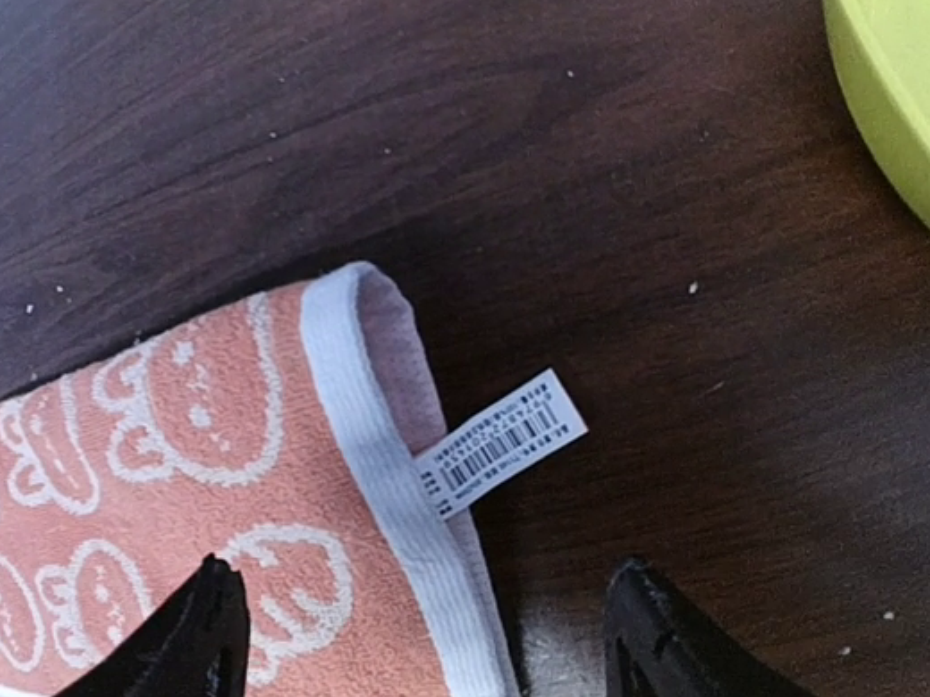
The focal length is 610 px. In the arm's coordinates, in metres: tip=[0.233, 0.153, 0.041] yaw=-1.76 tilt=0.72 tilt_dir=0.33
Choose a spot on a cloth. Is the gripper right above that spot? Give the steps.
Cloth: pixel (254, 436)
Where the gripper would land: (464, 560)
Gap right in the image: about -0.043 m
Gap up in the image: about 0.024 m
Image right, in the arm's axes = (cos(yaw), sin(yaw)) = (cos(-1.76), sin(-1.76)) = (-0.188, -0.982)
Image up, in the arm's axes = (-sin(yaw), cos(yaw)) = (0.982, -0.188)
Move = gap right * image right + gap up * image up = -0.043 * (-0.188, -0.982) + 0.024 * (0.982, -0.188) = (0.032, 0.038) m
Target = tip + move = (0.233, 0.153) + (0.032, 0.038) = (0.265, 0.191) m
Distance to move = sqrt(0.032^2 + 0.038^2) = 0.050 m
Lined up (within 0.02 m)? 0.050 >= 0.02, so no
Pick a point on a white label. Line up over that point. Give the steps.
White label: pixel (533, 422)
Where the gripper would land: (464, 560)
Gap right in the image: about 0.012 m
Gap up in the image: about 0.028 m
Image right, in the arm's axes = (cos(yaw), sin(yaw)) = (cos(-1.76), sin(-1.76)) = (-0.188, -0.982)
Image up, in the arm's axes = (-sin(yaw), cos(yaw)) = (0.982, -0.188)
Move = gap right * image right + gap up * image up = 0.012 * (-0.188, -0.982) + 0.028 * (0.982, -0.188) = (0.025, -0.017) m
Target = tip + move = (0.233, 0.153) + (0.025, -0.017) = (0.258, 0.136) m
Distance to move = sqrt(0.025^2 + (-0.017)^2) = 0.030 m
Lined up before the move (within 0.02 m)? 0.030 >= 0.02, so no
